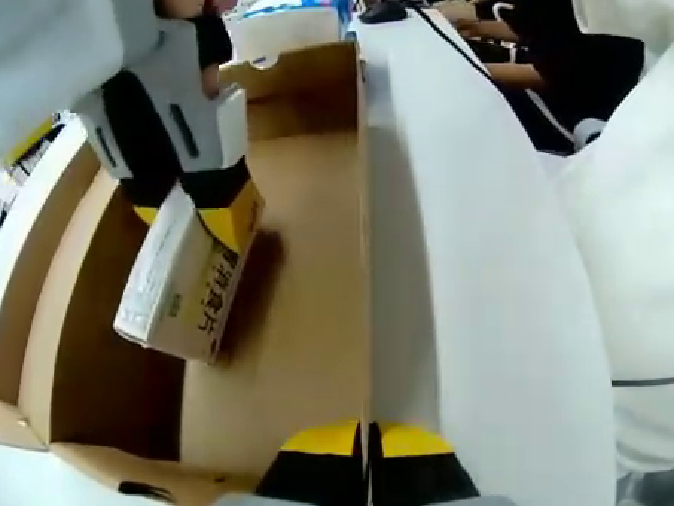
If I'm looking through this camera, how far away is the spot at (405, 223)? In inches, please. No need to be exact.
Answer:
9
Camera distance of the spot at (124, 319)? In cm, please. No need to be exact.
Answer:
12
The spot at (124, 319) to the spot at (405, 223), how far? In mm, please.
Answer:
184
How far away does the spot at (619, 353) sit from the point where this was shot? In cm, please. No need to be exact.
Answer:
14
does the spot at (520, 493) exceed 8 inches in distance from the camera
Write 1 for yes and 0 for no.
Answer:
0
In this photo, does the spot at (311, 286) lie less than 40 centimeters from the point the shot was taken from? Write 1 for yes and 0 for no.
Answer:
1
